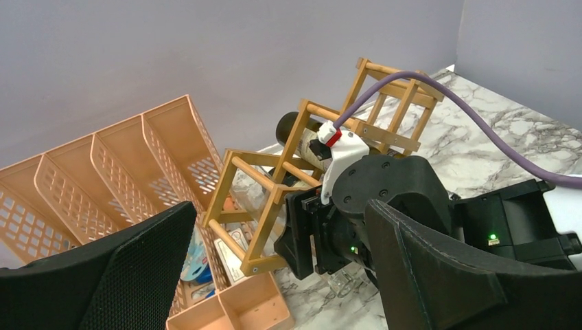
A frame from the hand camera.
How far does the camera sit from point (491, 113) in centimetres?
The camera is 71.6cm from point (491, 113).

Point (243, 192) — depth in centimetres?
That's 49.1cm.

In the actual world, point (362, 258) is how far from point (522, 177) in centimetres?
I get 49.1cm.

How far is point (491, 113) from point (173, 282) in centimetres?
Estimated: 81.6cm.

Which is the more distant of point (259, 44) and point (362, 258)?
Point (259, 44) is deeper.

